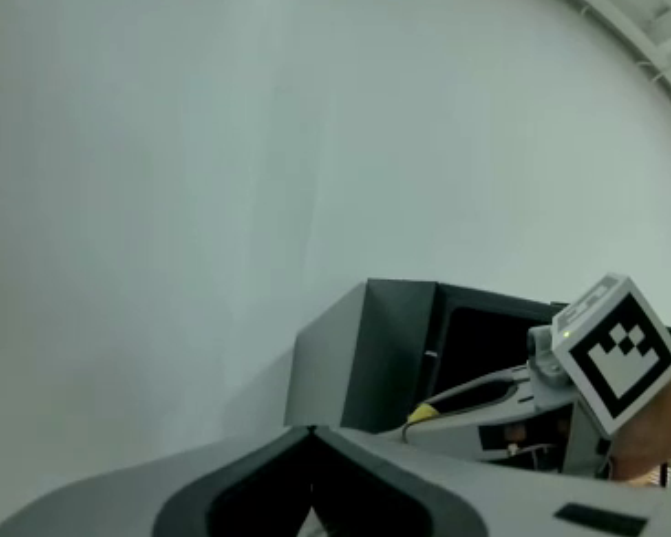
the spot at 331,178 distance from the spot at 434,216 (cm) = 31.4
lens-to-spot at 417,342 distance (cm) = 42.8
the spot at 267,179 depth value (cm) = 65.7
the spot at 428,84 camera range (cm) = 79.9
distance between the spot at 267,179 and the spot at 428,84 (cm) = 61.1
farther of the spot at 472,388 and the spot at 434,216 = spot at 434,216
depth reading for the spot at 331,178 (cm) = 74.0
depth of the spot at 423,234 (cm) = 78.7
